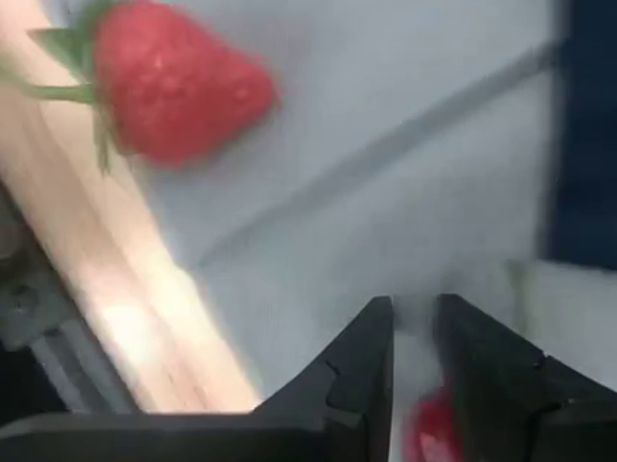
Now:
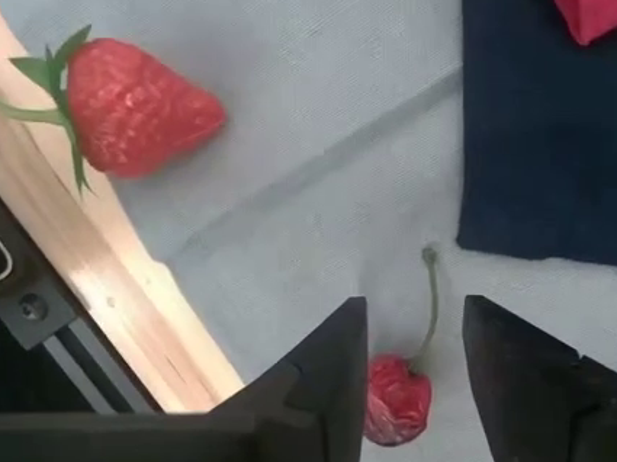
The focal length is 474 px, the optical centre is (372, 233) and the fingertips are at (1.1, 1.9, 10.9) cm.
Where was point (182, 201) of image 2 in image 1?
[219, 197]
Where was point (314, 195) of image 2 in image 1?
[372, 190]
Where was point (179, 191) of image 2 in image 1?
[214, 183]
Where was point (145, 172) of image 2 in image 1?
[177, 158]
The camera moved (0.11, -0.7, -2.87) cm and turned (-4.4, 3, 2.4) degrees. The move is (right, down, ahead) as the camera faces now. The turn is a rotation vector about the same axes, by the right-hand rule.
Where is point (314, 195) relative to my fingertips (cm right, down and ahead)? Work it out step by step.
Match in image 1: (372, 190)
Lens distortion: small
With the camera's turn undone = (372, 190) rotated by (4.4, -3, -2.4) degrees = (344, 153)
Disparity in y = 153 - 195 = -42 px
Pixels from centre = 153 - 233 = -80 px
Depth = (focal length · move down - pixels from centre · move ahead) / disparity = (474 · (-0.7) - (-80) · (-2.87)) / (-42) = (-331.8 - 229.6) / (-42) = -561.4 / (-42) = 13.4 cm
Right of the camera = (x - centre x) · depth / focal length = (314 - 372) · 13.4 / 474 = -1.6 cm
Down from the camera = (y - centre y) · depth / focal length = (195 - 233) · 13.4 / 474 = -1.1 cm
Offset = (right, down, depth) - fingertips = (-1.6, -1.1, 13.4) - (1.1, 1.9, 10.9) = (-2.7, -3.0, 2.5) cm
Would the fingertips close on that exact spot? no
